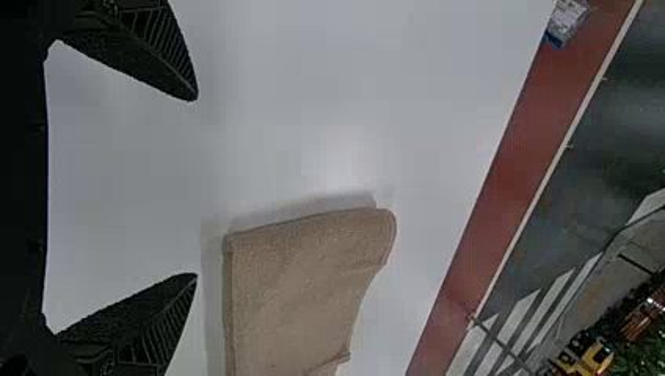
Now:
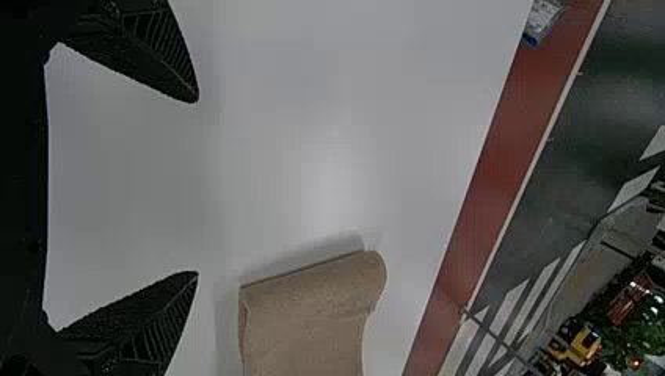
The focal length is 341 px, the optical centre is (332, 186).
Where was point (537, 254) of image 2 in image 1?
[549, 264]
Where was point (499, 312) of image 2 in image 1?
[508, 321]
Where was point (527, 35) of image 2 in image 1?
[552, 35]
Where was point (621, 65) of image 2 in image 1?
[650, 71]
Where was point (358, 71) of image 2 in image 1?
[365, 46]
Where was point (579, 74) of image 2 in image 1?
[604, 79]
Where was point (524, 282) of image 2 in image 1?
[536, 292]
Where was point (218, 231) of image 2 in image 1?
[204, 215]
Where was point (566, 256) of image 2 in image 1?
[581, 267]
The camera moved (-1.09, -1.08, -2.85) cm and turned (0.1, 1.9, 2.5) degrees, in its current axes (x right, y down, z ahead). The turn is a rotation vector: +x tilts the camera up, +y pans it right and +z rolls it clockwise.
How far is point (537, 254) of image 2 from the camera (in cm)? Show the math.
Same point in image 1: (549, 264)
Lens distortion: small
Without the rotation = (549, 264) rotated by (-0.1, -1.9, -2.5) degrees = (537, 254)
Disparity in x = 537 - 537 = 0 px, too small to triangulate
Depth: about 391.9 cm
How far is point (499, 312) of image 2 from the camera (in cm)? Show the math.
Same point in image 1: (508, 321)
Lens distortion: small
Without the rotation = (508, 321) rotated by (-0.1, -1.9, -2.5) degrees = (500, 312)
Disparity in x = 500 - 499 = 1 px, too small to triangulate
Depth: about 408.7 cm
